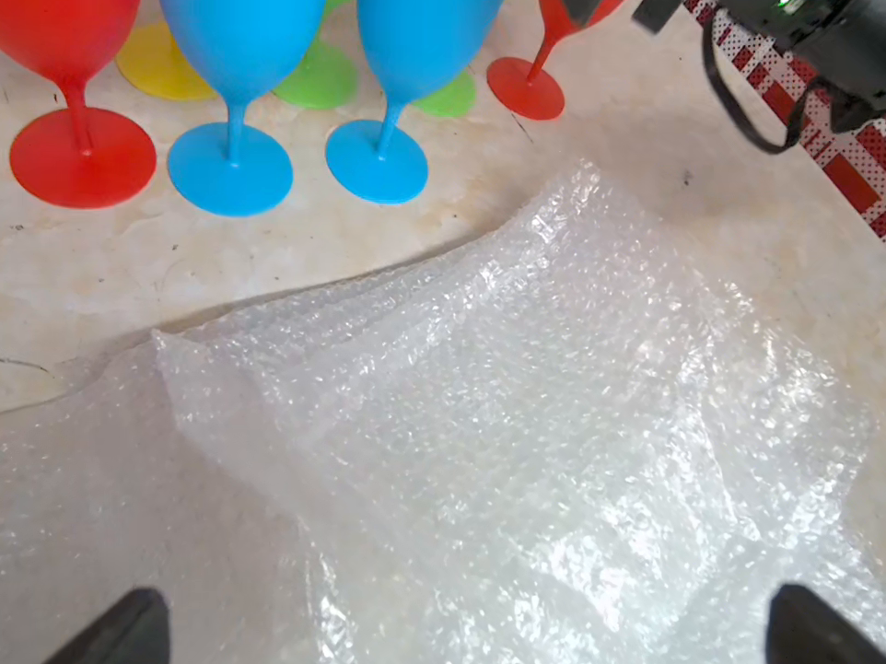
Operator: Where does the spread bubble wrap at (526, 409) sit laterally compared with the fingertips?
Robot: 37 mm right to line up with the spread bubble wrap at (526, 409).
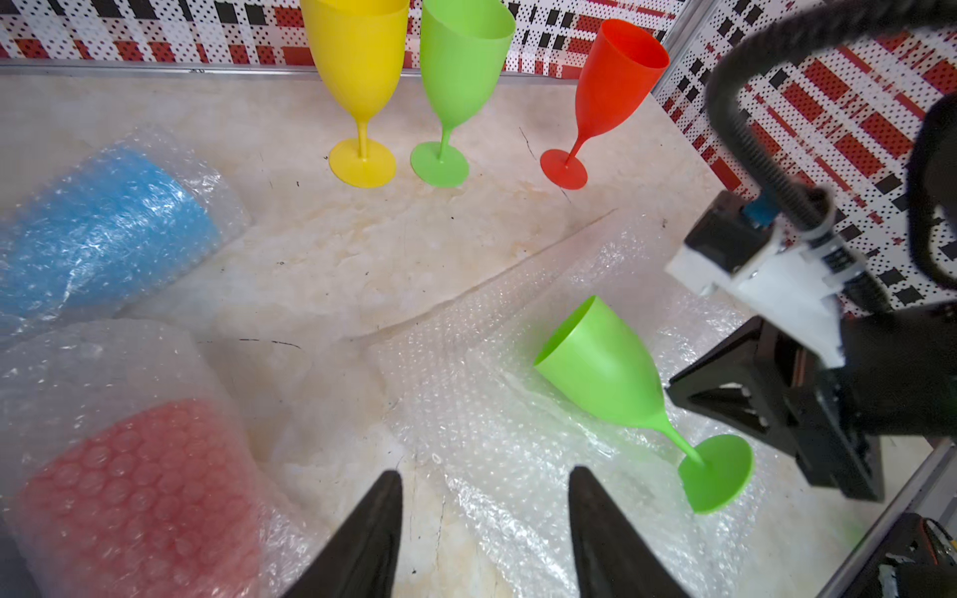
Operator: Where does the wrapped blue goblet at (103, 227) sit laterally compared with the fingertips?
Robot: 247 mm left to line up with the wrapped blue goblet at (103, 227).
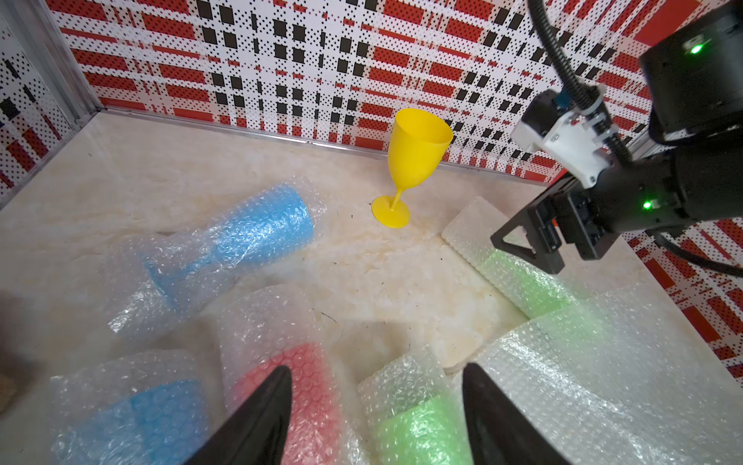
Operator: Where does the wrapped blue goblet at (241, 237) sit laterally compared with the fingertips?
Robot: 152 mm left to line up with the wrapped blue goblet at (241, 237).
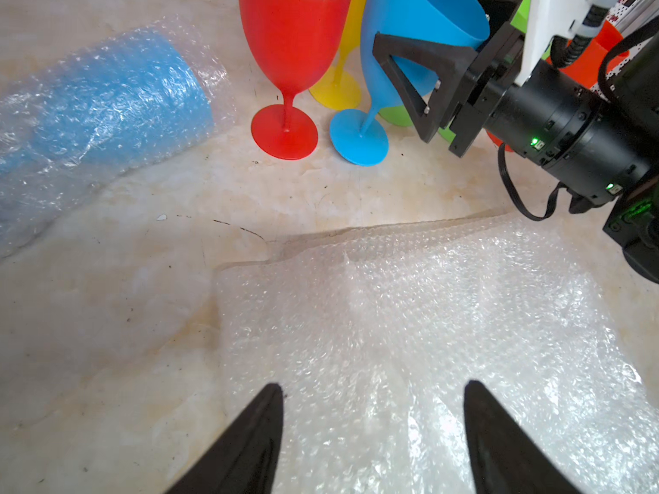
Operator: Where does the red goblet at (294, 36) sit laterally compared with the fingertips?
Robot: 55 mm left to line up with the red goblet at (294, 36).
